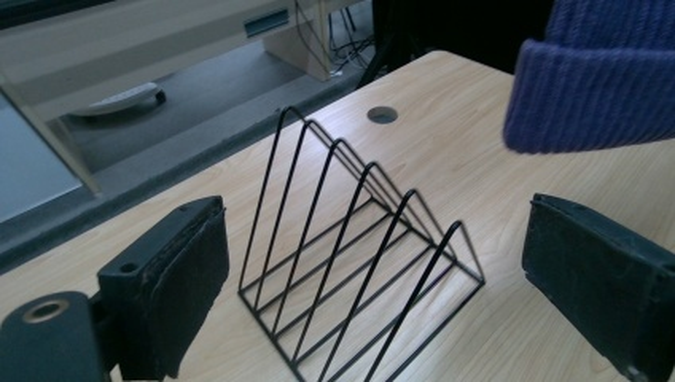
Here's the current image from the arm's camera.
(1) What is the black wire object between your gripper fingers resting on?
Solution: It is resting on a light wood-grain table.
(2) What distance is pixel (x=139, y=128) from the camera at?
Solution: 159 centimeters
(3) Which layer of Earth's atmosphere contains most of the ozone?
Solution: The stratosphere
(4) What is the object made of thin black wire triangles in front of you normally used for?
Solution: It is normally used for holding flat things, such as files or records, upright.
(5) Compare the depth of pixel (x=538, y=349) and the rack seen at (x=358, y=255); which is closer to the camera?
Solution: pixel (x=538, y=349)
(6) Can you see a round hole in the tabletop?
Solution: Yes, there is a round hole in the tabletop.
